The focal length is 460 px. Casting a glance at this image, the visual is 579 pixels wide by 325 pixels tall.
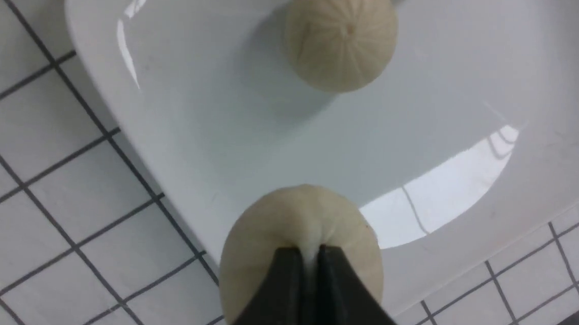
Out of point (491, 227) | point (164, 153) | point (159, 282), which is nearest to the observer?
point (164, 153)

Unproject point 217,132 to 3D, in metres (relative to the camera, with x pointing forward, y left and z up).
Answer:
(0.226, 0.036, 0.015)

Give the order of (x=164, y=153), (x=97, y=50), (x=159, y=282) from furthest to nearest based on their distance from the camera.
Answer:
(x=159, y=282), (x=164, y=153), (x=97, y=50)

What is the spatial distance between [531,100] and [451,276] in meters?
0.111

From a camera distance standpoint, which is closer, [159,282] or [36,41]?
[36,41]

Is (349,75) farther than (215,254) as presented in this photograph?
No

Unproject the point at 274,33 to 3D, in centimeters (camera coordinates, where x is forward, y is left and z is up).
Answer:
(22.0, 0.7, 6.2)

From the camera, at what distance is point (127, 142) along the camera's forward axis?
0.221 m

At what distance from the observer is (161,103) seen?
0.706 ft

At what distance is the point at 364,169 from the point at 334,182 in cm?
1.8

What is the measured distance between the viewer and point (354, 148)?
24.4 centimetres

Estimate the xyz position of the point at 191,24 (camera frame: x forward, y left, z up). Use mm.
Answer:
(210, 45, 63)

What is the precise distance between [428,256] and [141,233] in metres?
0.162

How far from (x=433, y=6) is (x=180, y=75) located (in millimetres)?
130

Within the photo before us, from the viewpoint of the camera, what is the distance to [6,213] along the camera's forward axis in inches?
8.65

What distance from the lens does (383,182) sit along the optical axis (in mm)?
253

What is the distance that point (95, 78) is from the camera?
0.196 m

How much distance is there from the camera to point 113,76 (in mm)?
201

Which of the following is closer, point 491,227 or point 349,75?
point 349,75

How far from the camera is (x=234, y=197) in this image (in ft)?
0.772

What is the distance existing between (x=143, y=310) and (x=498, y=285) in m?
0.215

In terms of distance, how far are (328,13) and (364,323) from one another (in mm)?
140

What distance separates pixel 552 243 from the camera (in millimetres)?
295
